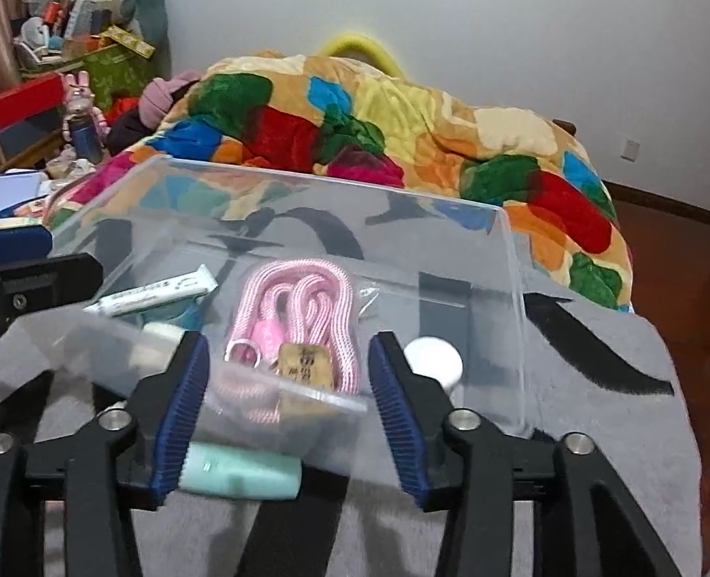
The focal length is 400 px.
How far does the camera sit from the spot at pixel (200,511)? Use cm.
15.9 centimetres, roughly.
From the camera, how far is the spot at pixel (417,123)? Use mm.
It's about 760 millimetres away.
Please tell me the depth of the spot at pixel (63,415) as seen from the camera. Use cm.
The depth is 18.0 centimetres.
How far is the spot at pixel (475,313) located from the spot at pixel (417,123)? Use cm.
~60.5 centimetres
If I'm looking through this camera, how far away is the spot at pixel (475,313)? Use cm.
The depth is 26.5 centimetres.
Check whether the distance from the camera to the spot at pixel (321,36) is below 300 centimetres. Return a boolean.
true
